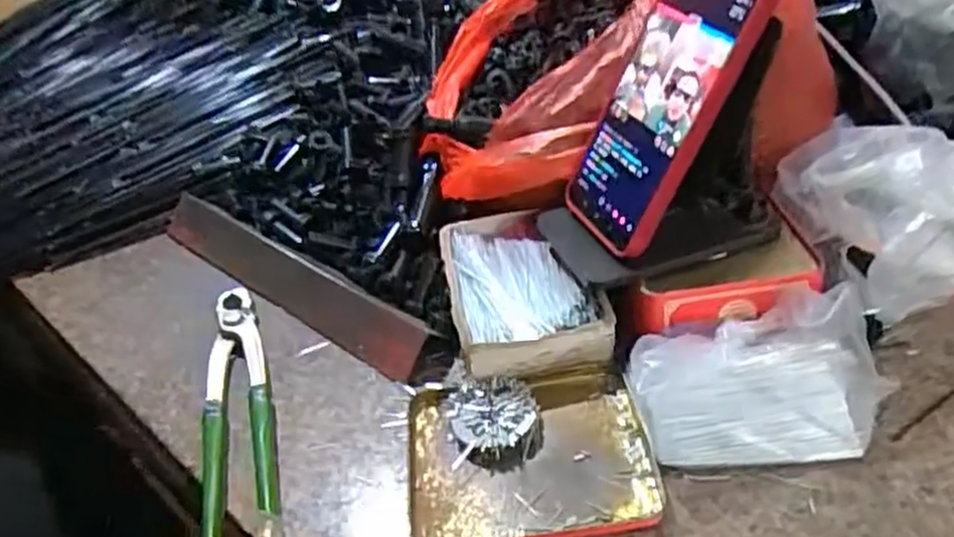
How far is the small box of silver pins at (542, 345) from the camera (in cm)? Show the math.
Endpoints: (451, 315), (615, 315)
True size: about 10.0 cm
Size in the image = 615 - 451 = 164 px
Focal length: about 770 px
Depth = focal length * true size / size in the image = 770 * 10.0 / 164 = 47.0 cm
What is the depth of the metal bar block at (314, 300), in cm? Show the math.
Endpoints: (172, 214), (418, 357)
True size: about 20.3 cm
Size in the image = sqrt((418 - 172)^2 + (357 - 214)^2) = 285 px
Depth = focal length * true size / size in the image = 770 * 20.3 / 285 = 54.8 cm
